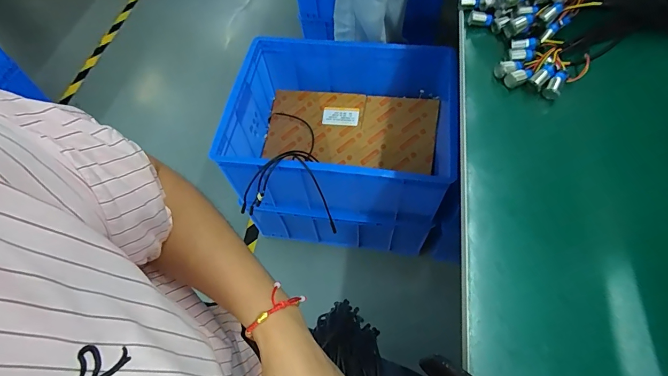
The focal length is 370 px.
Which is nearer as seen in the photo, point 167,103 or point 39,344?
point 39,344

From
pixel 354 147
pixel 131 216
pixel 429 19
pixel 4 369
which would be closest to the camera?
pixel 4 369

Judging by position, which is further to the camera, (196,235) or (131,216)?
(196,235)

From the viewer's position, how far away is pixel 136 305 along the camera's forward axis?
0.699ft

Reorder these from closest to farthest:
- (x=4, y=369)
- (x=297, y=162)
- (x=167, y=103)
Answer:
1. (x=4, y=369)
2. (x=297, y=162)
3. (x=167, y=103)

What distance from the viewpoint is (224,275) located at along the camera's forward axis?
34.7 cm

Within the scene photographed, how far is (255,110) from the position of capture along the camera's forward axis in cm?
100.5

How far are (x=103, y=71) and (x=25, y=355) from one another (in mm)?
1786

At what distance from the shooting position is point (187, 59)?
1709 mm

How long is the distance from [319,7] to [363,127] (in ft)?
1.948

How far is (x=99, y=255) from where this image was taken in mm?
204

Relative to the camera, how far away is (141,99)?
1.664m

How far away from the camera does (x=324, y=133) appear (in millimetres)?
1002

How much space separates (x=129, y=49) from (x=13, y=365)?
5.962ft

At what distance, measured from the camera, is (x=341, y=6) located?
101.0 cm

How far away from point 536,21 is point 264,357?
53.1 centimetres

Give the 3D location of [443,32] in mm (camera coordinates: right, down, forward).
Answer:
(391, -552, 1316)

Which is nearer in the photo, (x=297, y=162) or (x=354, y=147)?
(x=297, y=162)

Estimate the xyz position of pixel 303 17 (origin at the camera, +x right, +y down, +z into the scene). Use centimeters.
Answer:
(-11.1, -61.5, 133.2)

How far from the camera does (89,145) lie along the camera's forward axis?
247 millimetres

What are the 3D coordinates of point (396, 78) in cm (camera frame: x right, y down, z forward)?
(17.2, -30.2, 101.5)

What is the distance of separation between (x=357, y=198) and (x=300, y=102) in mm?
343

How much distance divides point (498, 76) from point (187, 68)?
1562 millimetres
